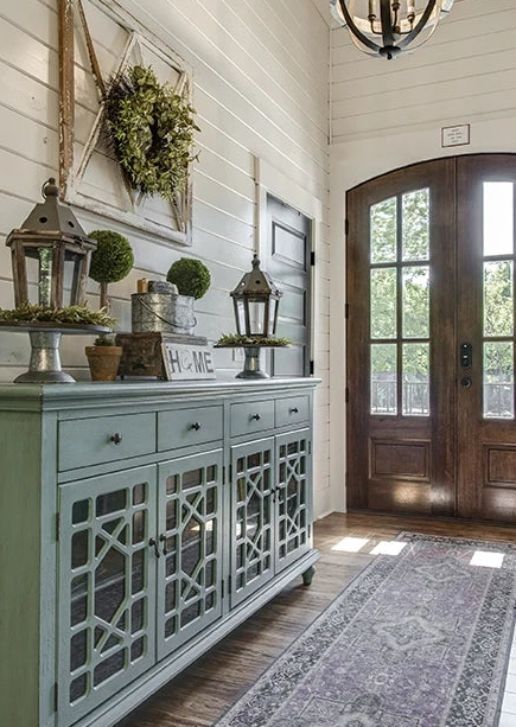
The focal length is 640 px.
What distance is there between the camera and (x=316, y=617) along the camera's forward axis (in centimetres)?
277

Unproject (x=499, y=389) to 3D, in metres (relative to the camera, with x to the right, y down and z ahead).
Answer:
(1.66, 0.18, 4.33)

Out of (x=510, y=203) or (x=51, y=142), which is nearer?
(x=51, y=142)

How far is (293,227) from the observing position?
4.36 meters

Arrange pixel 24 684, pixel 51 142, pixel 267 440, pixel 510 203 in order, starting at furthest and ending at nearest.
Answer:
pixel 510 203, pixel 267 440, pixel 51 142, pixel 24 684

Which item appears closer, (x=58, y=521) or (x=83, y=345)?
(x=58, y=521)

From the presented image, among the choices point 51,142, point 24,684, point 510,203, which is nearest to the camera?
point 24,684

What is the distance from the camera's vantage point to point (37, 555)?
5.11ft

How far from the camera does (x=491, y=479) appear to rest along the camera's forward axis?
434cm

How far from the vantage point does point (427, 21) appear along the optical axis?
251cm

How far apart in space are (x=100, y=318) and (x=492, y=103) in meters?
3.67

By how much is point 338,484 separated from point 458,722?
2875 mm

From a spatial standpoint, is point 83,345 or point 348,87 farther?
point 348,87

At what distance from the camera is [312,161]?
4.59 m

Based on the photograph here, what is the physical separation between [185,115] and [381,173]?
2.38 m

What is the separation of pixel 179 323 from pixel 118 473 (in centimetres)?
80

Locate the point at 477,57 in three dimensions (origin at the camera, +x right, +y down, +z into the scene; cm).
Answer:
(154, -215, 442)

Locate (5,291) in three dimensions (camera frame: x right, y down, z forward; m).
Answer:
(-0.78, -0.22, 2.02)

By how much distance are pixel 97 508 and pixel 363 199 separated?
3.68 meters

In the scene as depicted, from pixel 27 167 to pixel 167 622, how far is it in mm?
1515

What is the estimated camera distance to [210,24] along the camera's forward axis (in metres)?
3.21

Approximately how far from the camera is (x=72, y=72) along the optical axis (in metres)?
2.25

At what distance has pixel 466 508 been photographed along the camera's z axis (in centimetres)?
442
